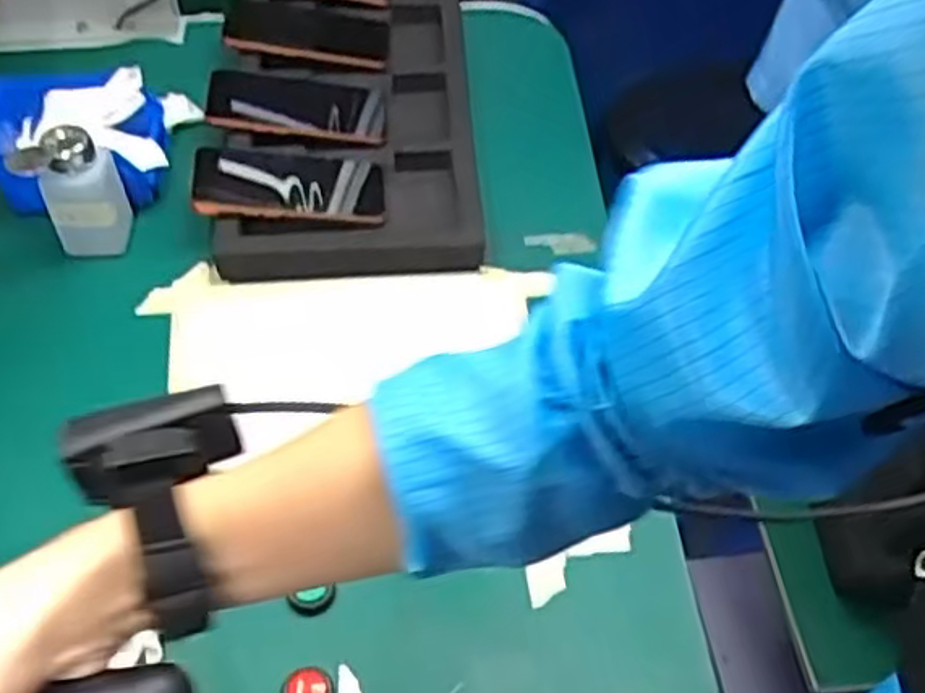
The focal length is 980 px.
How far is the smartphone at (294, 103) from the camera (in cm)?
89.6
